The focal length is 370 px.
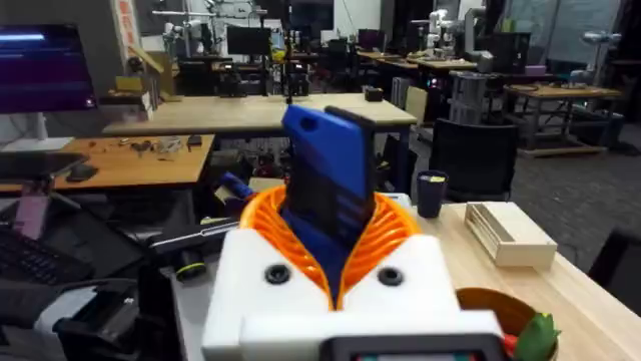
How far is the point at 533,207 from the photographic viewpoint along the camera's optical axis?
283.2 centimetres

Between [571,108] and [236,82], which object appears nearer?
[236,82]

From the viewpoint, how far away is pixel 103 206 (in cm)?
146.9

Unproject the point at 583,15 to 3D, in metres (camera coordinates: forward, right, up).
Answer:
(4.575, 3.237, 2.000)

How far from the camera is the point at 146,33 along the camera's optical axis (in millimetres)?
4656

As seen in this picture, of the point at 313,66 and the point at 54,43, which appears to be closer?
the point at 54,43

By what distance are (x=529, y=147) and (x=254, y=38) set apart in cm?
332.1

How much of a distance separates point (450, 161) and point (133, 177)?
4.976 feet

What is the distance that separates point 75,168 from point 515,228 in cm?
170.4

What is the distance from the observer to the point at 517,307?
19.76 inches

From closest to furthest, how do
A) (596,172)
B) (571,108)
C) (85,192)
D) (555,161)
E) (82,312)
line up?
(82,312) → (85,192) → (596,172) → (555,161) → (571,108)

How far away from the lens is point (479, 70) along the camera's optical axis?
13.953 feet

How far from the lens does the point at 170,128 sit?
8.139 feet

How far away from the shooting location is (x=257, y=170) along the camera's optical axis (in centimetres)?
259.6

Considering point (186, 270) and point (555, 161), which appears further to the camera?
point (555, 161)

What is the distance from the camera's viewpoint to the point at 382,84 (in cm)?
528.9

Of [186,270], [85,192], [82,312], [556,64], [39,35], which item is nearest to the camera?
[186,270]

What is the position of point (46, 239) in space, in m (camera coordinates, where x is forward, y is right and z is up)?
(0.839, -0.639, -0.147)

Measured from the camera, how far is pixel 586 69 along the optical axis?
4532mm

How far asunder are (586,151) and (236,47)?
13.660 feet

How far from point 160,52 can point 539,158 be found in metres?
4.042

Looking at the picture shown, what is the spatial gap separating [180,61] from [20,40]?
220.4cm

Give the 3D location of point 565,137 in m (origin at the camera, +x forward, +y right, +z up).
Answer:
(4.299, 2.828, 0.439)
